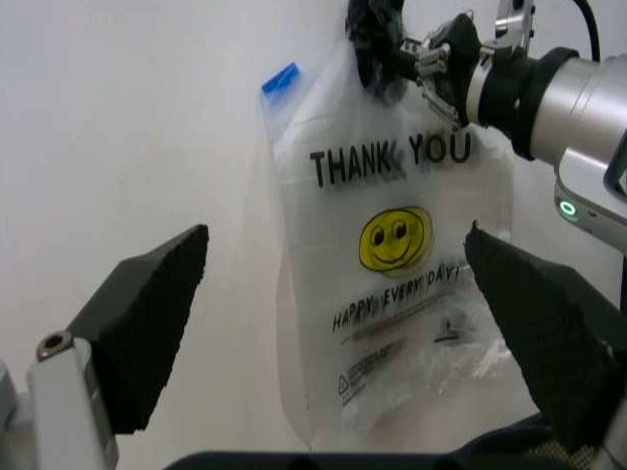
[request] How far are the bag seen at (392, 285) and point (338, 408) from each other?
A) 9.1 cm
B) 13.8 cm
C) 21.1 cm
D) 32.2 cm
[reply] B
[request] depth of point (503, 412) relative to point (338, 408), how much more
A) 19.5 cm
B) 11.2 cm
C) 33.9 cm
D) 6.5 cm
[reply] A
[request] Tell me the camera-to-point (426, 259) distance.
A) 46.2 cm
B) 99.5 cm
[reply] A
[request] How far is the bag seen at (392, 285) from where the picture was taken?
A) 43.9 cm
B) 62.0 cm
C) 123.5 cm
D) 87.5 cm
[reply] A
